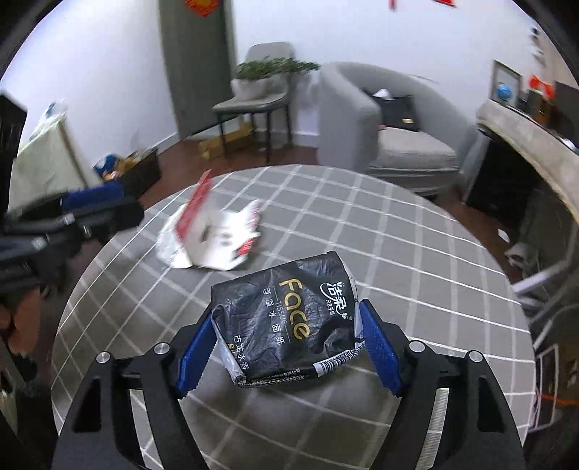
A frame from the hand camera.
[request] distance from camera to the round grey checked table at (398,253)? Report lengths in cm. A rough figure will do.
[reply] 18 cm
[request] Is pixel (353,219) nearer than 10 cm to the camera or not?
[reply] no
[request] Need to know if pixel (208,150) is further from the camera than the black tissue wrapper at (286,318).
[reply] yes
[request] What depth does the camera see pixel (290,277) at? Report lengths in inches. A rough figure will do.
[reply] 4 in
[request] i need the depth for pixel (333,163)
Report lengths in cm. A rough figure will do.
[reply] 93 cm
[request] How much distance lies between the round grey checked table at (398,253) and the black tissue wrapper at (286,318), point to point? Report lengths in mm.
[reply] 131 mm
